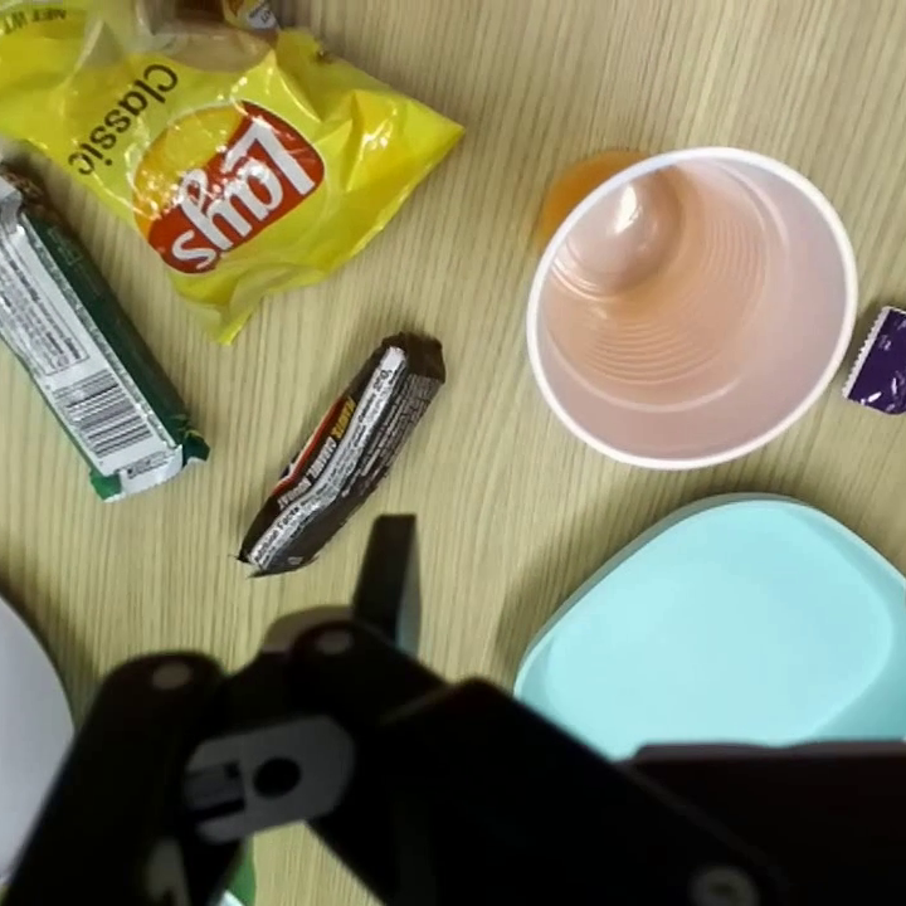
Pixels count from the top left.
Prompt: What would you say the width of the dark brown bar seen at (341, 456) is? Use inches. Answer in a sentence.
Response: The physical width of the dark brown bar seen at (341, 456) comes out to 1.4 in.

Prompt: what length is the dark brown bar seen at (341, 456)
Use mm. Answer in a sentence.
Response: The span of the dark brown bar seen at (341, 456) along its longest direction is 124 mm.

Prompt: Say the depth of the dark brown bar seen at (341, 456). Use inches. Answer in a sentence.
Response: Along the camera's viewing axis, the dark brown bar seen at (341, 456) is 14.3 in out.

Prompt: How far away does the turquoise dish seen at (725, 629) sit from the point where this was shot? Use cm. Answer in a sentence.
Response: The distance between the lens and the turquoise dish seen at (725, 629) is 44.4 cm.

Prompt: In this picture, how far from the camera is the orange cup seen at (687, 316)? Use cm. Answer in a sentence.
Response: The orange cup seen at (687, 316) sits 33.2 cm from the camera.

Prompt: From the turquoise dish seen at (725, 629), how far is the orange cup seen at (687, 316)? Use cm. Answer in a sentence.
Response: Going straight from the turquoise dish seen at (725, 629) to the orange cup seen at (687, 316) covers 18.0 cm.

